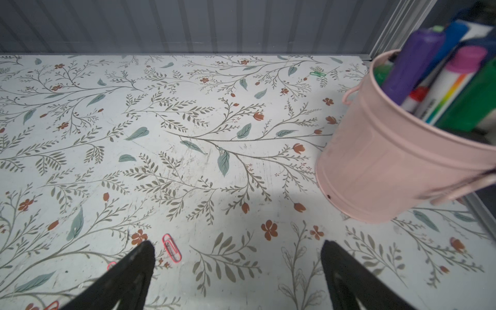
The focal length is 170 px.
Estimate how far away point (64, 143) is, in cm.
23.1
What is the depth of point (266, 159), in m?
0.219
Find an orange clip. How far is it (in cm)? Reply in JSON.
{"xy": [173, 251], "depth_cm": 16.2}
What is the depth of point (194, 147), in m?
0.229
